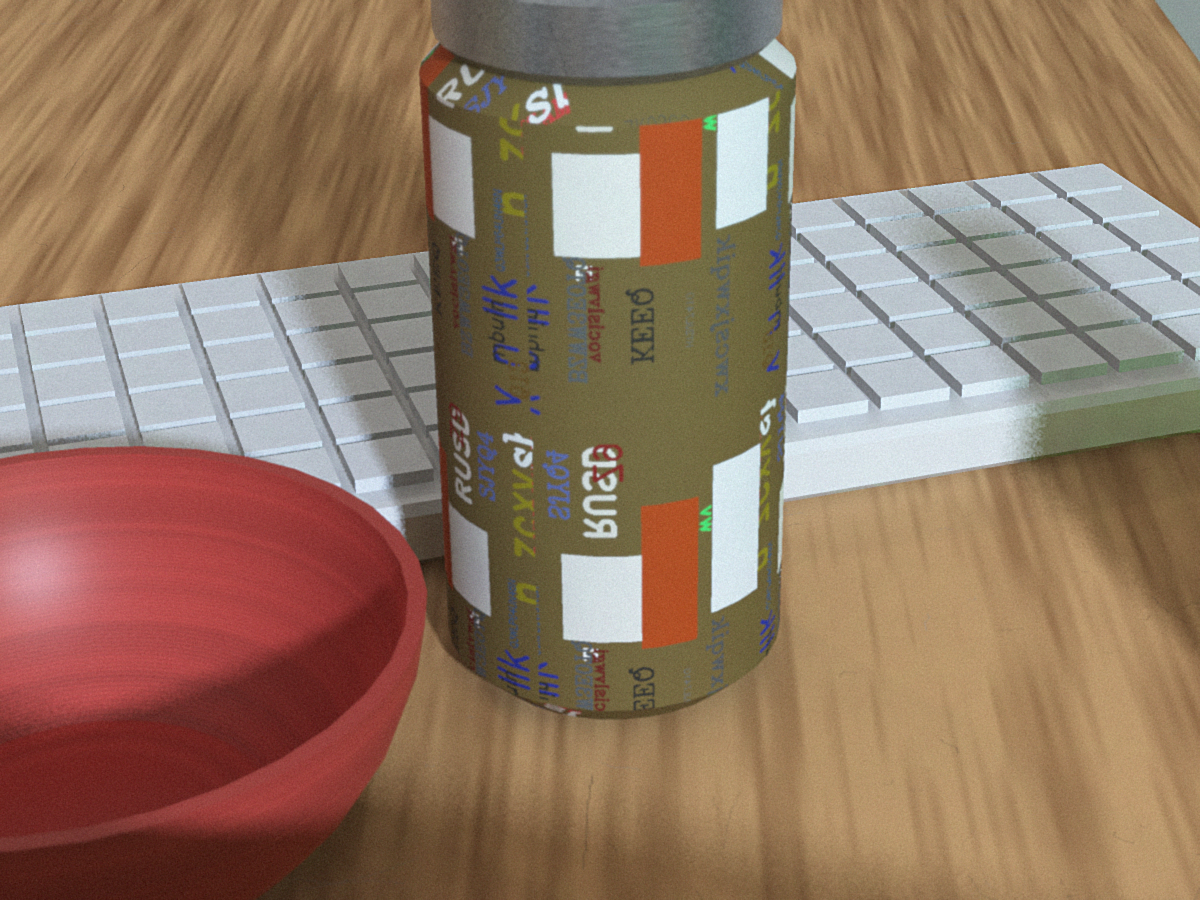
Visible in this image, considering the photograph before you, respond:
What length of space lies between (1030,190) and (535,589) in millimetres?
251

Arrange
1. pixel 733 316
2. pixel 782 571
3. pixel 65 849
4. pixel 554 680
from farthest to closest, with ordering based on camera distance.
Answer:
pixel 782 571 → pixel 554 680 → pixel 733 316 → pixel 65 849

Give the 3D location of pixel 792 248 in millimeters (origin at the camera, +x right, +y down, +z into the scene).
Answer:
(47, -50, 541)

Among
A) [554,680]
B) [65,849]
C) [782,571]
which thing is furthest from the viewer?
[782,571]

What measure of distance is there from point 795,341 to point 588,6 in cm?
17.6

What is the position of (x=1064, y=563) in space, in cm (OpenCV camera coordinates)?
(9.3, 2.3, 43.8)

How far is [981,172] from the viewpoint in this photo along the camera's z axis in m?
0.634

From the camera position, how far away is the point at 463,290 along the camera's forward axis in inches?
14.14

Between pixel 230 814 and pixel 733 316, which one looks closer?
pixel 230 814

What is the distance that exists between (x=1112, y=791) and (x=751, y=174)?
0.122 meters

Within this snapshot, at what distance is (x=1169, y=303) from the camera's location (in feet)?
1.668

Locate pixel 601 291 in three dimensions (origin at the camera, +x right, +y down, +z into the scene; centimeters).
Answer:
(0.0, -2.5, 34.7)

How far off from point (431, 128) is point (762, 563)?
0.318 ft

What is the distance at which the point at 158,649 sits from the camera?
1.277 feet

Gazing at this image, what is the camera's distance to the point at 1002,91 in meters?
0.698

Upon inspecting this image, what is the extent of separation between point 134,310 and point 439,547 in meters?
0.118

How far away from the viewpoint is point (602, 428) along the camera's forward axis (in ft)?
1.175

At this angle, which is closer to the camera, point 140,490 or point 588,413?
point 588,413

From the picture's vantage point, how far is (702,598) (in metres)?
0.378

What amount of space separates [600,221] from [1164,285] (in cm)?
22.1

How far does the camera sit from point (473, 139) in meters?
0.344

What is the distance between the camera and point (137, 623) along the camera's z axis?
391 mm
